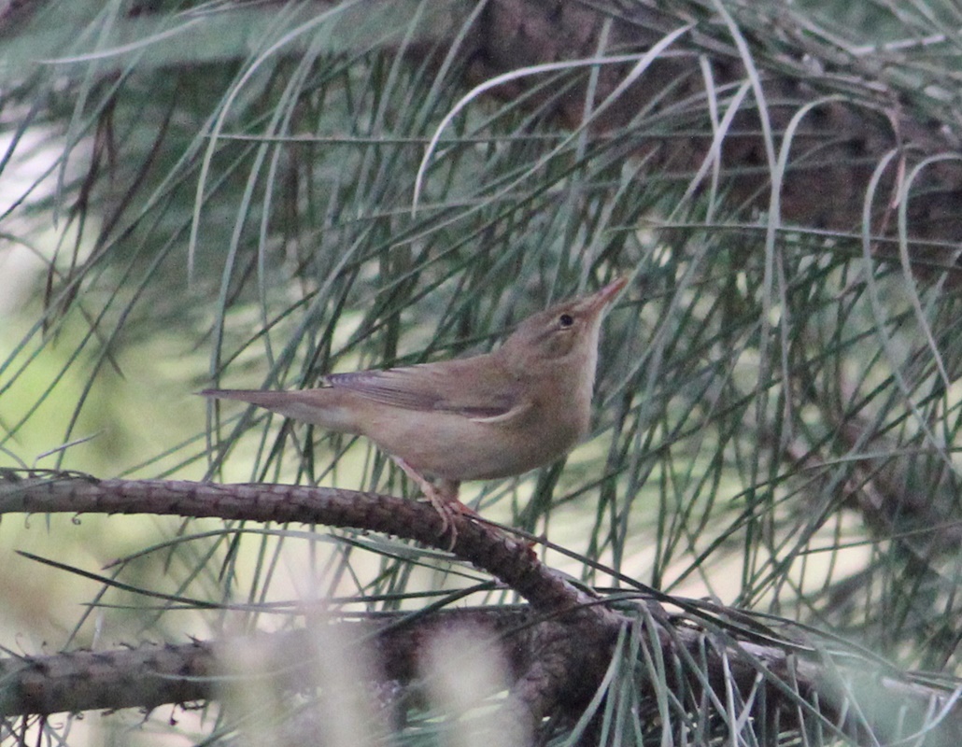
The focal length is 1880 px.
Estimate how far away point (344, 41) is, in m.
0.474
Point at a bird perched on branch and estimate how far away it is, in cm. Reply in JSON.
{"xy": [467, 401], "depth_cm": 57.3}
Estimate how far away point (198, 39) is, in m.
0.439
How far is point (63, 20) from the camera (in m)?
0.463
